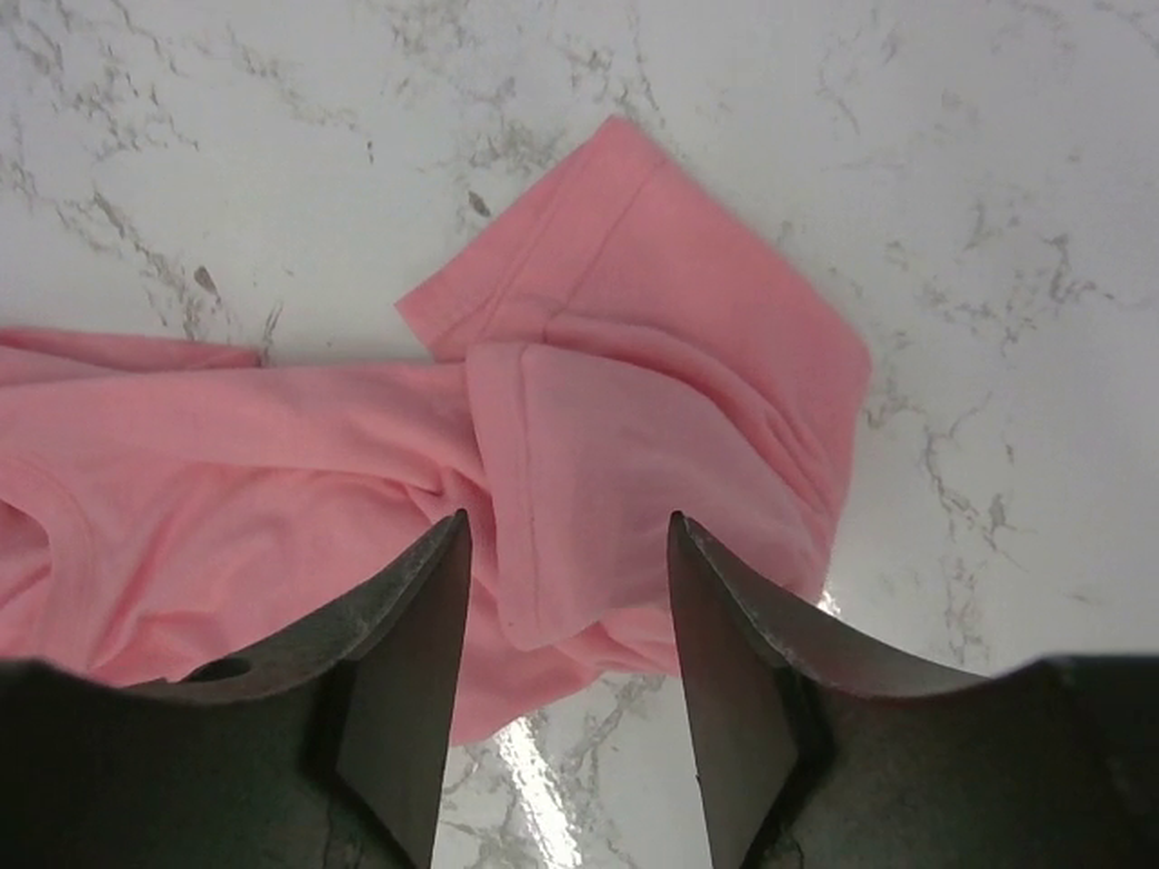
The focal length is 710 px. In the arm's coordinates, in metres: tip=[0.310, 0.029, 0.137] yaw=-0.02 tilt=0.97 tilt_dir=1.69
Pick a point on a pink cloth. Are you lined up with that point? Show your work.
Pink cloth: pixel (638, 366)
Going straight down, the gripper lands at: (626, 521)
Offset right in the image ≈ 0.003 m
Offset up in the image ≈ 0.057 m
Image right, in the arm's axes = (cos(yaw), sin(yaw)) = (cos(-0.02), sin(-0.02)) = (1.000, -0.020)
Image up, in the arm's axes = (-sin(yaw), cos(yaw)) = (0.020, 1.000)
Move = offset right × image right + offset up × image up = 0.003 × (1.000, -0.020) + 0.057 × (0.020, 1.000) = (0.004, 0.057) m
Target = tip + move = (0.310, 0.029) + (0.004, 0.057) = (0.314, 0.086) m
Distance to move = √(0.004² + 0.057²) = 0.057 m
Lined up (within 0.02 m)? 0.057 ≥ 0.02, so no
